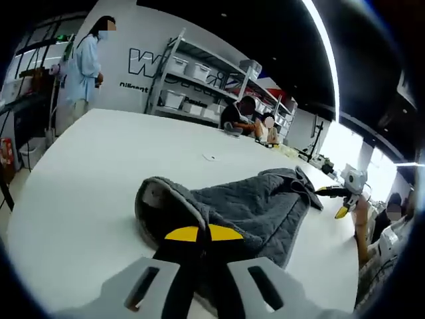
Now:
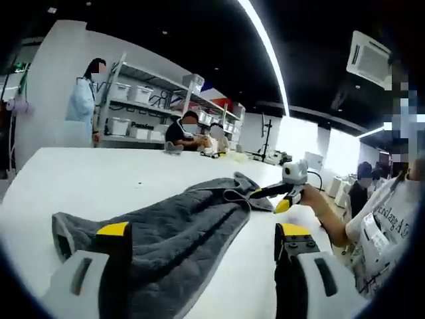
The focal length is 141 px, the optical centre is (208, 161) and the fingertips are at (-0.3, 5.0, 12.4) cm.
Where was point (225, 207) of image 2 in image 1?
[293, 196]
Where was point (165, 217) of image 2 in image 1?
[253, 195]
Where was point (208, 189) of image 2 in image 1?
[281, 176]
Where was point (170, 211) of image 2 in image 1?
[257, 189]
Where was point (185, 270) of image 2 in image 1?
[273, 246]
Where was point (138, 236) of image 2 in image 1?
[236, 211]
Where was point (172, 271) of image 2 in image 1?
[265, 246]
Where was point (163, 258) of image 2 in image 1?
[267, 235]
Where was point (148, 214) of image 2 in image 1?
[239, 190]
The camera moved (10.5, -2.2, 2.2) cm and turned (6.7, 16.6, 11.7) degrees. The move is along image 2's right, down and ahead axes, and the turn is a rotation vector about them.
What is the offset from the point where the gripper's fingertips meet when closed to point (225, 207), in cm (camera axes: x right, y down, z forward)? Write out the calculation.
Match in image 1: (293, 196)
Lens distortion: too large to triangulate
Depth ≈ 33.9 cm
Right of the camera ≈ 4.4 cm
Down from the camera ≈ 11.7 cm
From the fingertips = (right, down, depth) - fingertips = (4.4, 11.7, 33.9) - (-0.3, 5.0, 12.4) = (4.7, 6.7, 21.5) cm
Between the fingers? no
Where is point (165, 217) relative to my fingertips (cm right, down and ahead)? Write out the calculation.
Match in image 1: (253, 195)
Lens distortion: too large to triangulate
Depth ≈ 23.3 cm
Right of the camera ≈ -7.7 cm
Down from the camera ≈ 10.3 cm
From the fingertips = (right, down, depth) - fingertips = (-7.7, 10.3, 23.3) - (-0.3, 5.0, 12.4) = (-7.4, 5.3, 10.9) cm
Between the fingers? no
